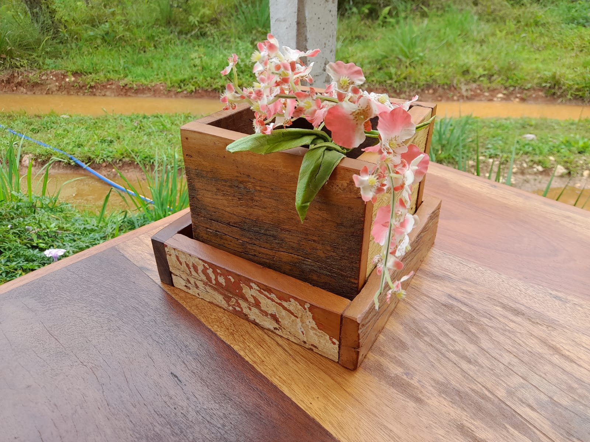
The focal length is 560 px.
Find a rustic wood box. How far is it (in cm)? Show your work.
Position in the image: (286, 291)
Edges: (159, 270), (395, 306)
Apparent size = √((395 − 159)² + (306 − 270)²) = 239 px
True size ≈ 24.2 cm
Depth = focal length × true size / apparent size = 560 × 24.2 / 239 = 56.7 cm
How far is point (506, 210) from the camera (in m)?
0.778
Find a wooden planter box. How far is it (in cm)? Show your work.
Position in the image: (282, 249)
Edges: (187, 183), (395, 299)
Apparent size = √((395 − 187)² + (299 − 183)²) = 238 px
True size ≈ 23.5 cm
Depth = focal length × true size / apparent size = 560 × 23.5 / 238 = 55.3 cm
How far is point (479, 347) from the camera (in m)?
0.558
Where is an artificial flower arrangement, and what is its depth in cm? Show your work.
Position in the image: (334, 138)
Edges: (253, 53), (414, 225)
Apparent size = √((414 − 253)² + (225 − 53)²) = 236 px
True size ≈ 19.6 cm
Depth = focal length × true size / apparent size = 560 × 19.6 / 236 = 46.5 cm
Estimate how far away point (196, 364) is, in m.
0.540
